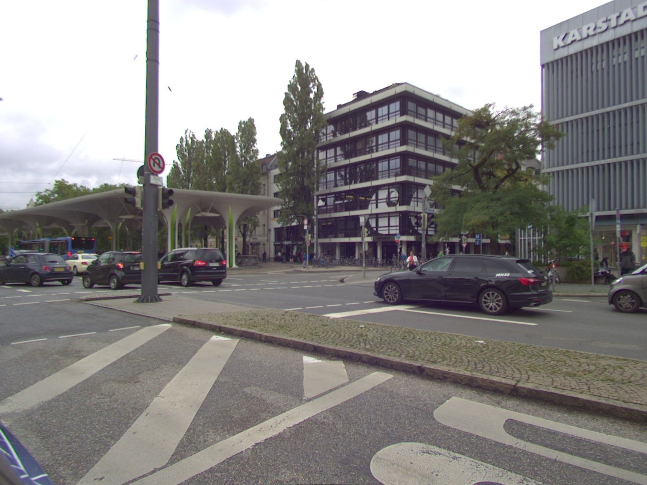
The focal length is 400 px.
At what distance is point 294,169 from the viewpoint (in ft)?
178

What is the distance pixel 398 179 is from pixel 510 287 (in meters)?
41.3

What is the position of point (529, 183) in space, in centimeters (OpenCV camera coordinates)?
(1139, -316, 2215)

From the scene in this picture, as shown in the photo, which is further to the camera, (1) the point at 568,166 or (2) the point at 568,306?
(1) the point at 568,166

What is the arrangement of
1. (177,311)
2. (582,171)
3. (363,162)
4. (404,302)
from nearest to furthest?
(177,311)
(404,302)
(582,171)
(363,162)

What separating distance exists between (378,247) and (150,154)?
145 ft

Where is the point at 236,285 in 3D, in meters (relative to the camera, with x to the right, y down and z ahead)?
(-4.24, 2.06, 19.83)

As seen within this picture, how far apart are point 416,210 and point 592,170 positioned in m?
20.1

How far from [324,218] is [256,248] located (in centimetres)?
2325

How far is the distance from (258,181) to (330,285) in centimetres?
5398

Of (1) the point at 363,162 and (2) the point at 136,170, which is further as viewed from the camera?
(1) the point at 363,162

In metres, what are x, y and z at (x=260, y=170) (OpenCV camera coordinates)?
(-11.13, -12.39, 71.33)

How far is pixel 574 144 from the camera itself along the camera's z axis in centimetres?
3322

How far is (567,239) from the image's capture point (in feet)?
63.4

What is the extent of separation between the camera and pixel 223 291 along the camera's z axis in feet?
51.7

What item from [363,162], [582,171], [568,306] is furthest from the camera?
[363,162]

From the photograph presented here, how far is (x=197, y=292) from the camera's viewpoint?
15.5m

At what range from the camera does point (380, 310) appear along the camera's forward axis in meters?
10.3

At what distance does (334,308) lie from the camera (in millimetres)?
10412

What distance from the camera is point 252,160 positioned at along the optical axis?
7144cm

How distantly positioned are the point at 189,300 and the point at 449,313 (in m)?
7.33

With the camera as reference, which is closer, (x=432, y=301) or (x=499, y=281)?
(x=499, y=281)

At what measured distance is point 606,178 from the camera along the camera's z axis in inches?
1238
